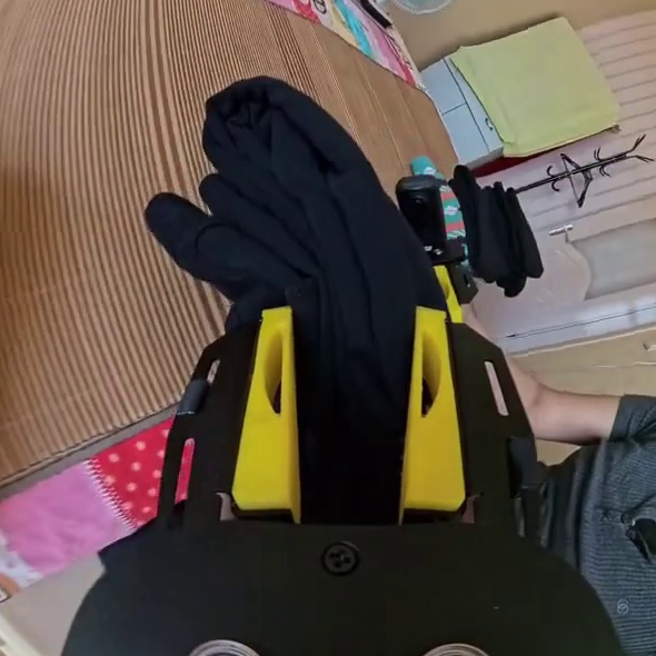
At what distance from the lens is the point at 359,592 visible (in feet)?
0.14

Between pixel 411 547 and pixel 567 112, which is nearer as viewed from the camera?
pixel 411 547

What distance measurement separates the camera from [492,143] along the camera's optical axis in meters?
1.79

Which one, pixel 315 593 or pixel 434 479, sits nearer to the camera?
pixel 315 593

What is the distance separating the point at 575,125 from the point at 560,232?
85.6 cm

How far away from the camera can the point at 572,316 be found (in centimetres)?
227.4

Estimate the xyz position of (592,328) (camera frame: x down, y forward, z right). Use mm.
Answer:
(28, 2215, 2356)

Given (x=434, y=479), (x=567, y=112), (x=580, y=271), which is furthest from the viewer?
(x=580, y=271)

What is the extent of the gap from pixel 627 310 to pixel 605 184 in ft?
3.73

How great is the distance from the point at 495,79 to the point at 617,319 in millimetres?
2256

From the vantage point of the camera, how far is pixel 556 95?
4.748ft

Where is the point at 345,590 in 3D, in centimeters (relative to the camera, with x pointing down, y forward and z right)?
(4.5, 4.3, 0.2)

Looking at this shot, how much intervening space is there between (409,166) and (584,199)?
1.99 m

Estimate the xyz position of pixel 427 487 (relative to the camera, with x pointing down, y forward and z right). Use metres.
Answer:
(0.036, 0.064, 0.022)

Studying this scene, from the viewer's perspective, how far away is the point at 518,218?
0.99m

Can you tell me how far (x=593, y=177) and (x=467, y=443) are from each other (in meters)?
2.79

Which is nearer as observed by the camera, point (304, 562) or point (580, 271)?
point (304, 562)

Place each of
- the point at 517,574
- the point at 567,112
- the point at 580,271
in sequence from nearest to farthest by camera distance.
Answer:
the point at 517,574 < the point at 567,112 < the point at 580,271

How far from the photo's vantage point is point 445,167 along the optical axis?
108.1 centimetres

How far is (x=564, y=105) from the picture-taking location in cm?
145.1

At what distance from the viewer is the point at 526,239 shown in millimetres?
993

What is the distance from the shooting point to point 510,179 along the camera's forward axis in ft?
6.71

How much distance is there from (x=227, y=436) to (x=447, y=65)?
2.68 meters
